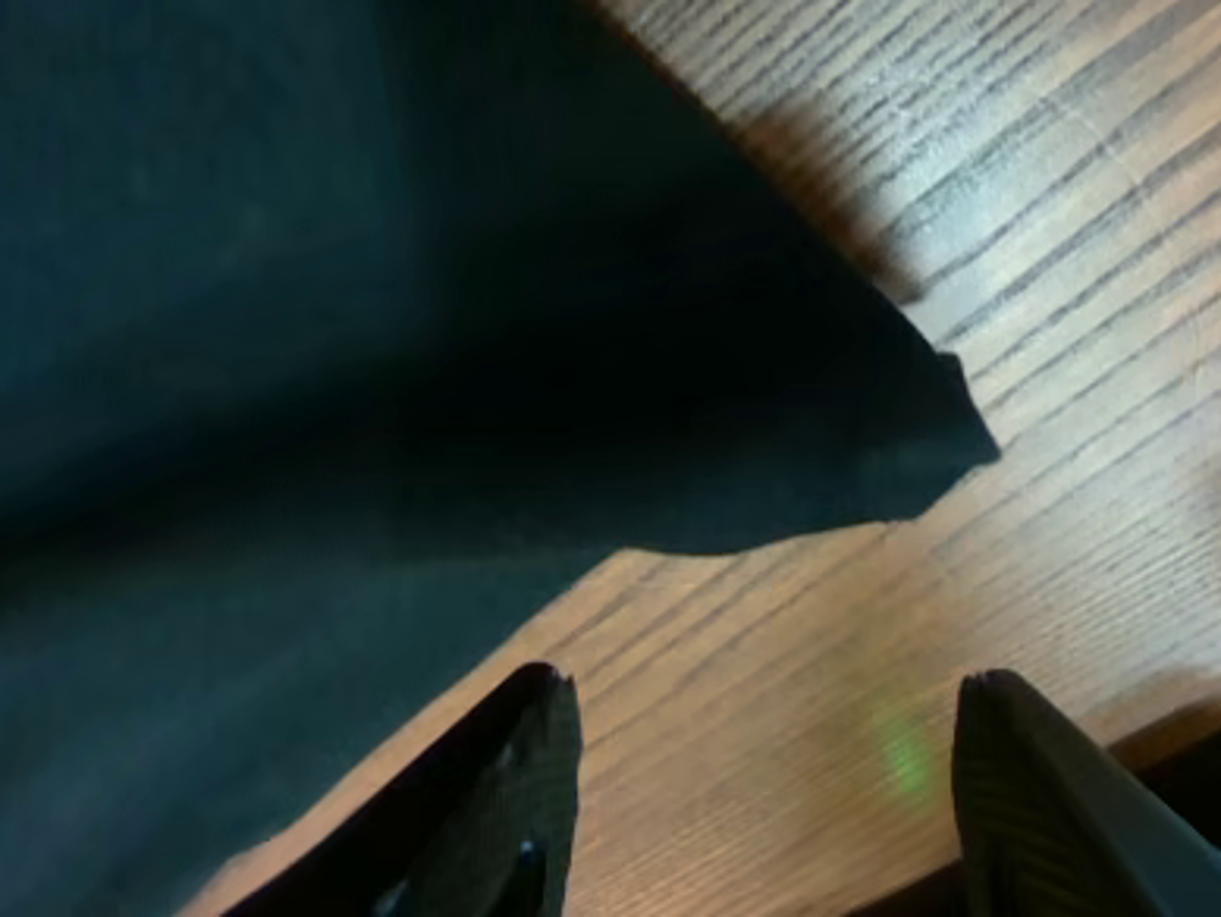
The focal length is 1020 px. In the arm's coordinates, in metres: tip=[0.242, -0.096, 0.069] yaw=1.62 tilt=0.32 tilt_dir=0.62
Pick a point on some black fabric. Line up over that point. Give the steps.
Black fabric: at (309, 315)
Where the gripper would land: (678, 277)
Gap right in the picture ~ -0.052 m
Gap up in the picture ~ 0.000 m
Picture right, in the arm's axes = (cos(yaw), sin(yaw)) = (cos(1.62), sin(1.62)) = (-0.049, 0.999)
Picture up, in the arm's axes = (-sin(yaw), cos(yaw)) = (-0.999, -0.049)
Move = gap right * picture right + gap up * picture up = -0.052 * (-0.049, 0.999) + 0.000 * (-0.999, -0.049) = (0.003, -0.052) m
New position = tip + move = (0.242, -0.096) + (0.003, -0.052) = (0.245, -0.148) m
Distance to move = sqrt(0.003**2 + (-0.052)**2) = 0.052 m
Lined up already (within 0.02 m)? 0.052 >= 0.02, so no
